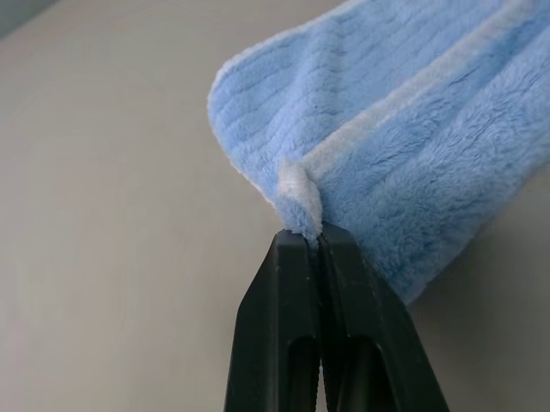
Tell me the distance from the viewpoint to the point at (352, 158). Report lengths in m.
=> 0.111
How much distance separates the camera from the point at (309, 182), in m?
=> 0.098
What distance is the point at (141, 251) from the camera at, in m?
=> 0.162
